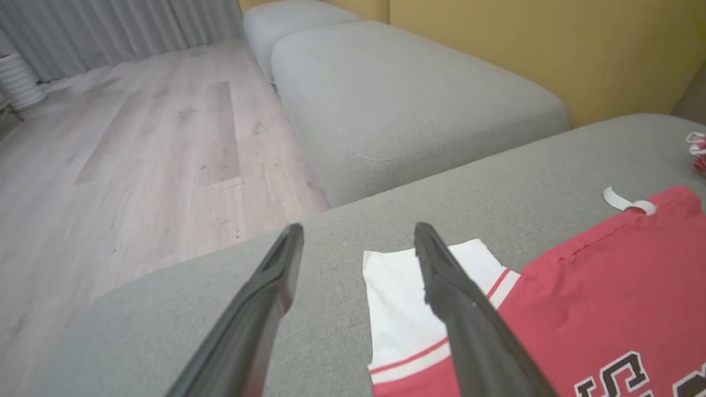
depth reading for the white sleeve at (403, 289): 27cm
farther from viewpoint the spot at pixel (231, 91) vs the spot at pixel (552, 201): The spot at pixel (231, 91)
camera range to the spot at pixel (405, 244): 32cm
